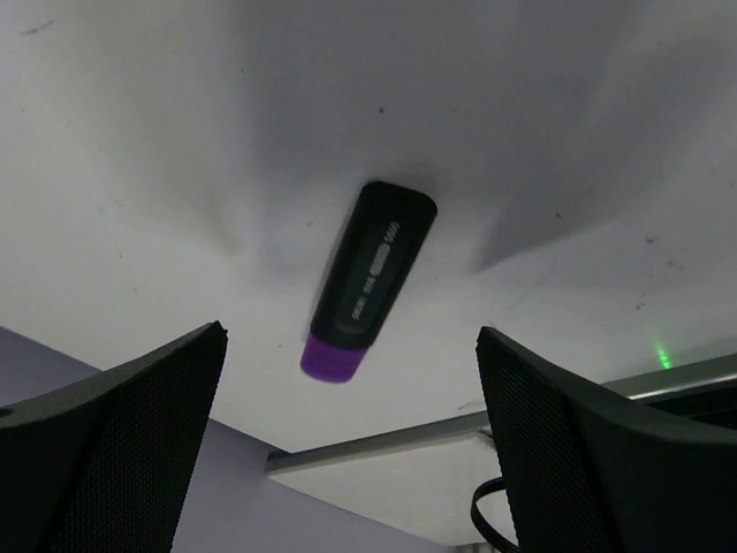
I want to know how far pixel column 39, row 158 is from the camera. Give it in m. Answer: 0.14 m.
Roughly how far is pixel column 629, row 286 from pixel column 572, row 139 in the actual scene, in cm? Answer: 7 cm.
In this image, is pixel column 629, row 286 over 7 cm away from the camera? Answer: Yes.
